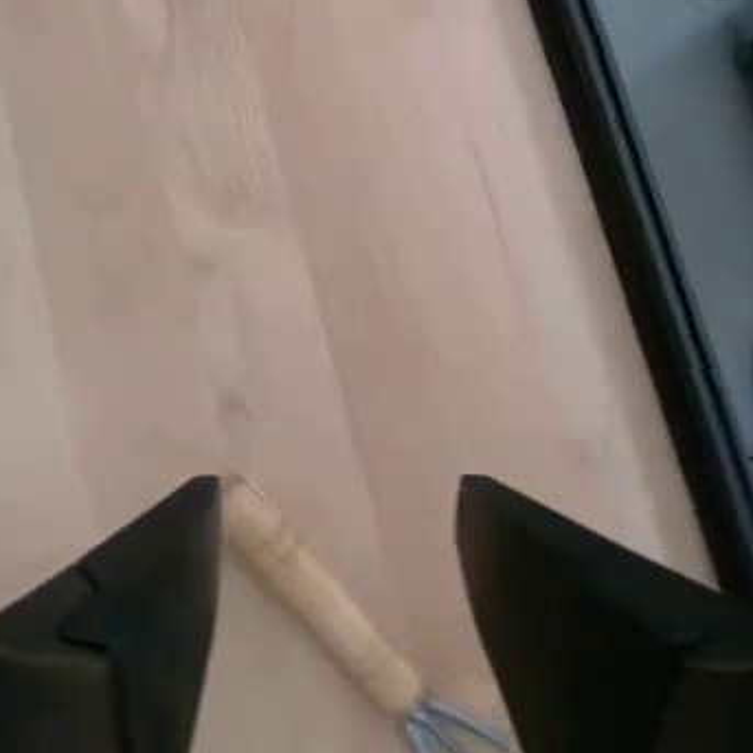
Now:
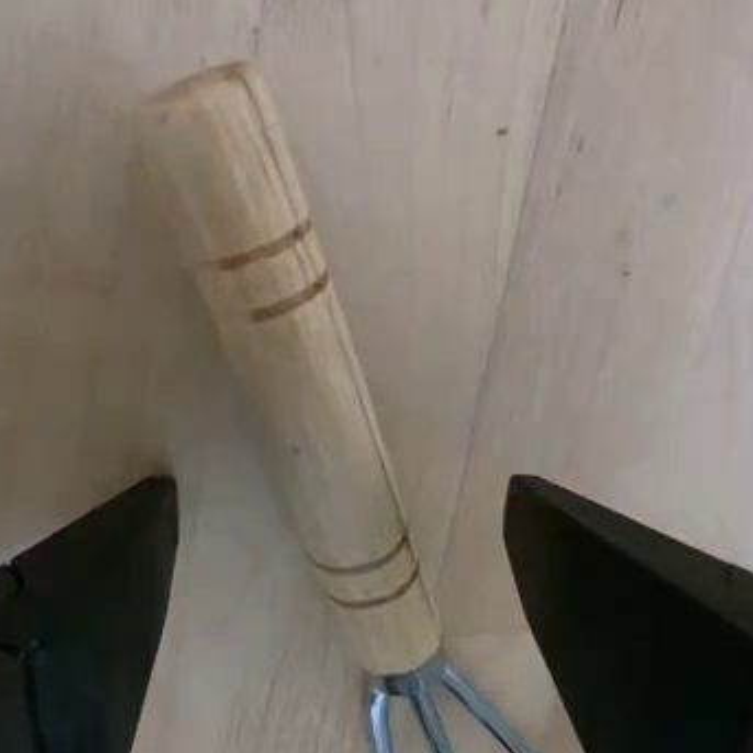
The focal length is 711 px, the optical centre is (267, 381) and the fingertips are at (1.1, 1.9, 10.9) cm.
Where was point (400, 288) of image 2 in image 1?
[333, 542]
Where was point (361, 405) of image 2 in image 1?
[337, 587]
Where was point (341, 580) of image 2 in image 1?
[354, 664]
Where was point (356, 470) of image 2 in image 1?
[344, 615]
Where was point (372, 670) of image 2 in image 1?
[389, 708]
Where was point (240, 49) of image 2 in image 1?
[235, 469]
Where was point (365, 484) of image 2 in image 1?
[356, 614]
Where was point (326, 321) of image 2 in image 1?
[312, 559]
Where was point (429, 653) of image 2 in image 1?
[416, 688]
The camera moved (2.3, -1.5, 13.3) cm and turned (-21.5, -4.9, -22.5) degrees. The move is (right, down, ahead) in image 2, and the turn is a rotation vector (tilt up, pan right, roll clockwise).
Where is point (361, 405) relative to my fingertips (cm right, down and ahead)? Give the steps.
Match in image 1: (337, 587)
Lens distortion: small
With the camera's turn undone = (337, 587) rotated by (21.5, 4.9, 22.5) degrees = (363, 344)
Parallax in y = 344 - 405 = -61 px
Pixels from centre = 344 - 381 = -37 px
Depth = (focal length * move down - pixels from centre * move ahead) / parallax = (711 * (-1.5) - (-37) * 13.3) / (-61) = (-1066.5 - (-492.1)) / (-61) = -574.4 / (-61) = 9.4 cm
Right of the camera = (x - centre x) * depth / focal length = (361 - 267) * 9.4 / 711 = 1.2 cm
Down from the camera = (y - centre y) * depth / focal length = (405 - 381) * 9.4 / 711 = 0.3 cm
From the fingertips = (right, down, depth) - fingertips = (1.2, 0.3, 9.4) - (1.1, 1.9, 10.9) = (0.1, -1.6, -1.5) cm
Is that point where the fingertips would close? no
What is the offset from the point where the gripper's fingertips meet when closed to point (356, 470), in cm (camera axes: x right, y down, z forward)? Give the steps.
Match in image 1: (344, 615)
Lens distortion: small
With the camera's turn undone = (344, 615) rotated by (21.5, 4.9, 22.5) degrees = (359, 370)
Parallax in y = 370 - 470 = -100 px
Pixels from centre = 370 - 381 = -11 px
Depth = (focal length * move down - pixels from centre * move ahead) / parallax = (711 * (-1.5) - (-11) * 13.3) / (-100) = (-1066.5 - (-146.3)) / (-100) = -920.2 / (-100) = 9.2 cm
Right of the camera = (x - centre x) * depth / focal length = (356 - 267) * 9.2 / 711 = 1.2 cm
Down from the camera = (y - centre y) * depth / focal length = (470 - 381) * 9.2 / 711 = 1.2 cm
From the fingertips = (right, down, depth) - fingertips = (1.2, 1.2, 9.2) - (1.1, 1.9, 10.9) = (0.1, -0.7, -1.7) cm
Is that point where the fingertips would close? maybe
